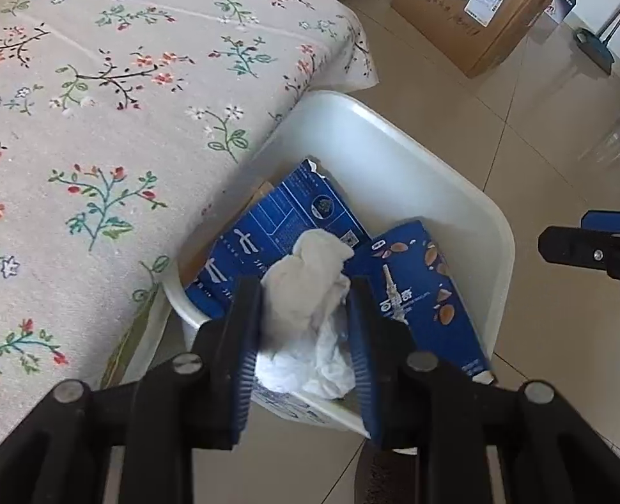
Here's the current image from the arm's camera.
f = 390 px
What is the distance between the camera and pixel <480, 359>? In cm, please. 24.6 cm
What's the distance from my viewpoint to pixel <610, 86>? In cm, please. 156.9 cm
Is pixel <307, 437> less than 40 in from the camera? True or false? True
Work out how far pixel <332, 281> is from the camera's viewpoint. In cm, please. 11.8 cm
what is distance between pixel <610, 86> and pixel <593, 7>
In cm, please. 54.0 cm
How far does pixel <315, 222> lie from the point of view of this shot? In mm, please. 362 mm
